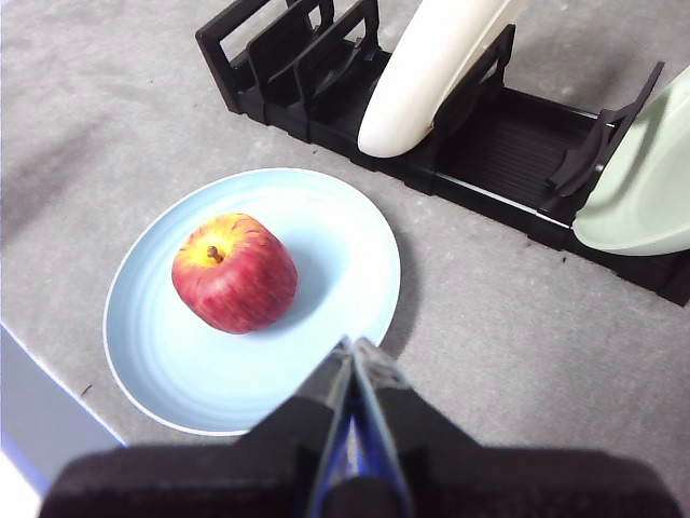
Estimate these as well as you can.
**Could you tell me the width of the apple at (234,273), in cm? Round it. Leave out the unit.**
8

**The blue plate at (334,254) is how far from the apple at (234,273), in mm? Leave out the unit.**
93

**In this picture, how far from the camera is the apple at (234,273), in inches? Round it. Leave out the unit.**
11

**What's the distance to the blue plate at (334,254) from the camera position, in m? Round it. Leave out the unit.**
0.35

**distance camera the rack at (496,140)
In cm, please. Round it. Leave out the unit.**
38

